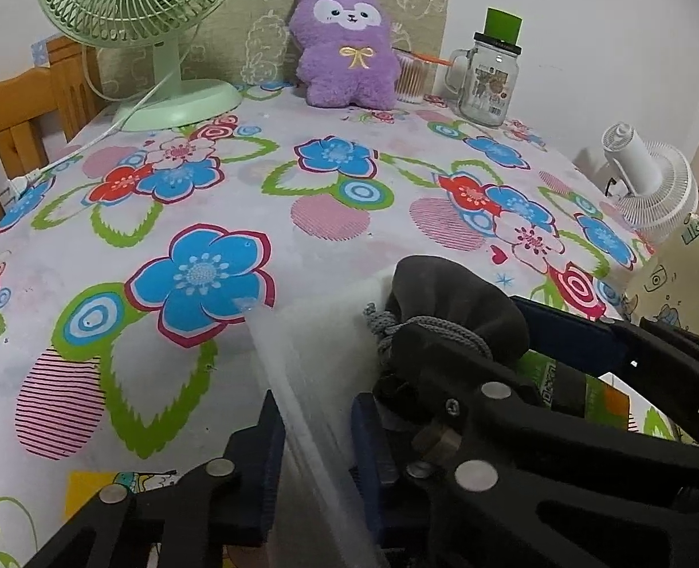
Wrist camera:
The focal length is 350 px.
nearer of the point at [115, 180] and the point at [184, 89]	the point at [115, 180]
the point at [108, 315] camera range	15cm
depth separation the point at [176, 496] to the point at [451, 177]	25cm
